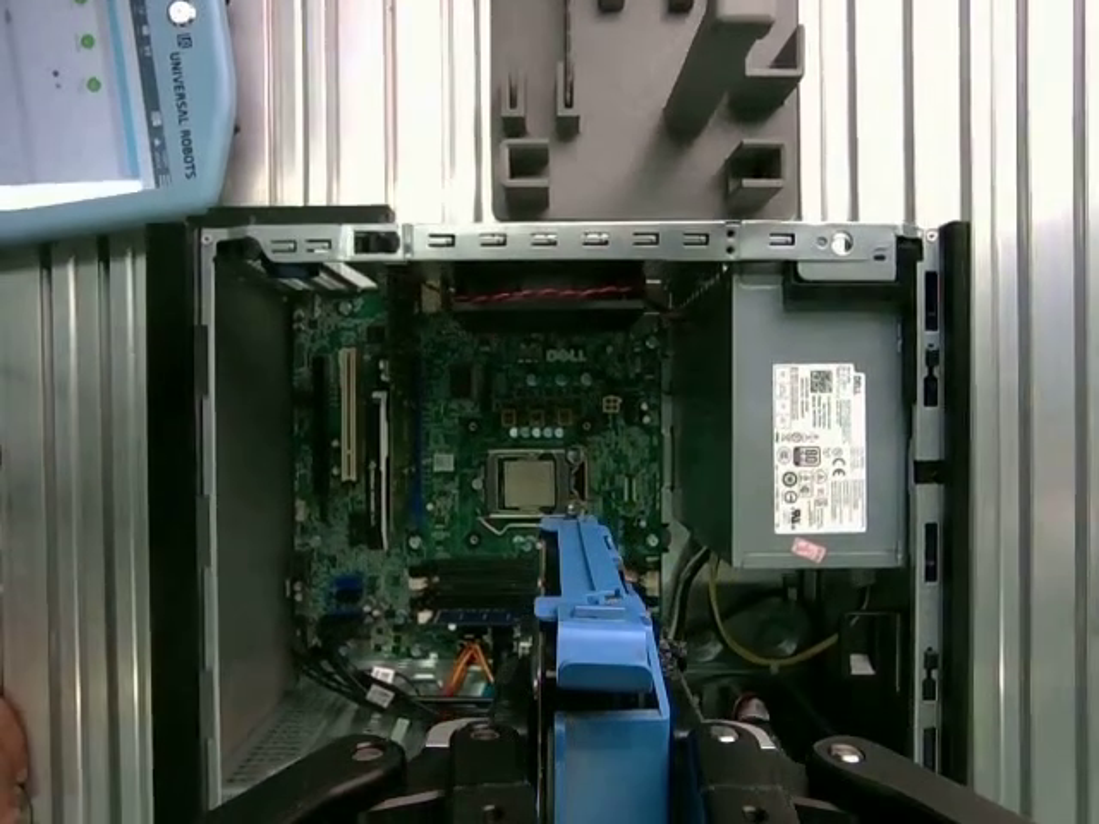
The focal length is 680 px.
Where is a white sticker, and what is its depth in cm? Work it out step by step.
Position in the image: (816, 431)
Opposite edges: (819, 364), (819, 533)
Size in pixels = 533 - 364 = 169 px
Actual size ≈ 7.7 cm
Depth = focal length × actual size / size in pixels = 680 × 7.7 / 169 = 31.0 cm
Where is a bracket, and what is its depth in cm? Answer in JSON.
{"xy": [593, 637], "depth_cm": 13.1}
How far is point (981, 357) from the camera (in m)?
0.465
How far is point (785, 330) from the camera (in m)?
0.308
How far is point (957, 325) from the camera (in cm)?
29.4
